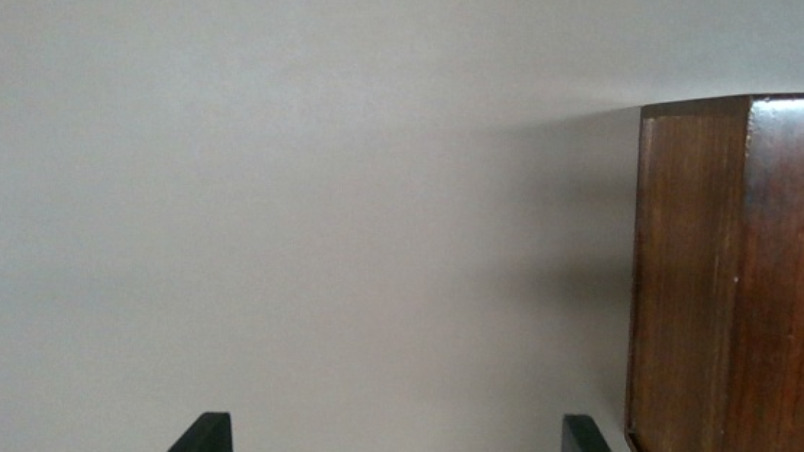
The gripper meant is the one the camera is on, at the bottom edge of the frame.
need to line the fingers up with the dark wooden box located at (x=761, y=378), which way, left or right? Right.
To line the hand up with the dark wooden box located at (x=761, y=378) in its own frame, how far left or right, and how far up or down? 22.5 cm to the right, 5.1 cm down.
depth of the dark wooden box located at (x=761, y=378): About 36.3 cm.
